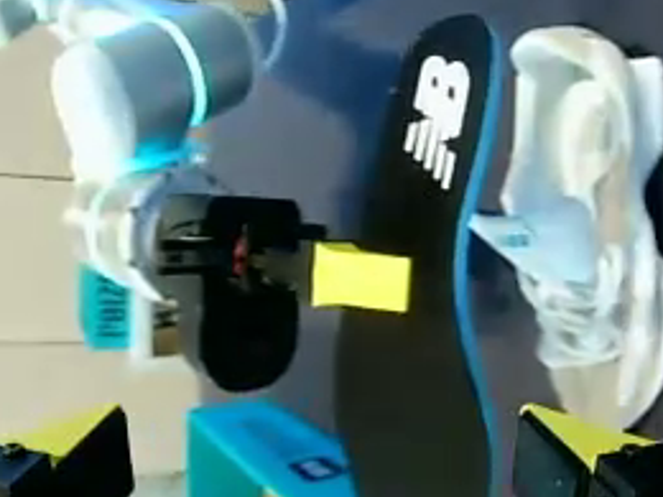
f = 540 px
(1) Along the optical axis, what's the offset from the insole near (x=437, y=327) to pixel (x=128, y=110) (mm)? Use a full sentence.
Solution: The additional distance from the camera to pixel (x=128, y=110), beyond the insole near (x=437, y=327), is 166 mm.
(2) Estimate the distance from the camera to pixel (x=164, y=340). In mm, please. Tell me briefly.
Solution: Pixel (x=164, y=340) is at a depth of 1850 mm.
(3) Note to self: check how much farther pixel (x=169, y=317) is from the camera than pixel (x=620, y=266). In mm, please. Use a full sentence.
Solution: Subtracting the depth of pixel (x=620, y=266) from that of pixel (x=169, y=317) gives 1574 mm.
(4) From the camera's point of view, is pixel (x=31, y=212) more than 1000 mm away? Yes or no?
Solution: Yes.
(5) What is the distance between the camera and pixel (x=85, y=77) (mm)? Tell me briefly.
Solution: The picture puts pixel (x=85, y=77) at a depth of 355 mm.
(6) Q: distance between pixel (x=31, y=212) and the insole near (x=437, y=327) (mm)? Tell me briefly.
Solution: Straight-line distance, pixel (x=31, y=212) to the insole near (x=437, y=327): 2200 mm.
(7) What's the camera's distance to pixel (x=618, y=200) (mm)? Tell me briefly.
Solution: From the lens, pixel (x=618, y=200) is about 283 mm away.
